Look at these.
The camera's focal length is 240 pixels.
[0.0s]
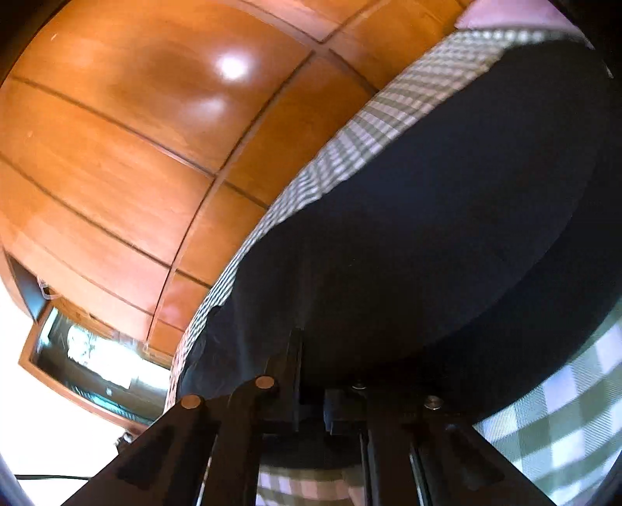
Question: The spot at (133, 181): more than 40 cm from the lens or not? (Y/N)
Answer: Y

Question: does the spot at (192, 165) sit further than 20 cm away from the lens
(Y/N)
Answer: Y

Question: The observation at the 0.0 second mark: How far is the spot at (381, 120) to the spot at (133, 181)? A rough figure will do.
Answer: Going straight from the spot at (381, 120) to the spot at (133, 181) covers 63 cm.

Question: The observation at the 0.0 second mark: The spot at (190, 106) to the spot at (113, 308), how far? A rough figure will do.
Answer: The Euclidean distance from the spot at (190, 106) to the spot at (113, 308) measures 102 cm.

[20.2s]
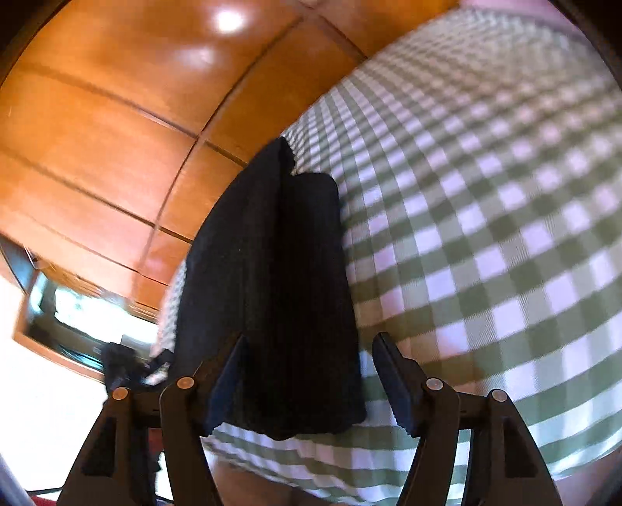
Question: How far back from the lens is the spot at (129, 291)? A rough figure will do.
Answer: Looking through the camera, the spot at (129, 291) is about 104 cm away.

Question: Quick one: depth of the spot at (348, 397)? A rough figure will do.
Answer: The spot at (348, 397) sits 11 cm from the camera.

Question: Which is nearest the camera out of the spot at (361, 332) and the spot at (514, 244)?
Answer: From the camera's viewpoint, the closer of the spot at (361, 332) and the spot at (514, 244) is the spot at (514, 244).

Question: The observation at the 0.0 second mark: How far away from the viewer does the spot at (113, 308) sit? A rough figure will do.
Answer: The spot at (113, 308) is at a depth of 88 cm.

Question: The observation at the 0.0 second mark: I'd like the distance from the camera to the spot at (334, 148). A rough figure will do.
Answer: From the lens, the spot at (334, 148) is about 37 cm away.

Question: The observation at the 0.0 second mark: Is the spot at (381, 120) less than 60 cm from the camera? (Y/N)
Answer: Y

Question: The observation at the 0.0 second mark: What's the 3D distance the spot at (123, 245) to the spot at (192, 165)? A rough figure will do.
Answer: distance from the spot at (123, 245) to the spot at (192, 165) is roughly 42 cm

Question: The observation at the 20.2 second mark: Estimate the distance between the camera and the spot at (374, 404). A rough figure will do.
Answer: From the lens, the spot at (374, 404) is about 11 cm away.

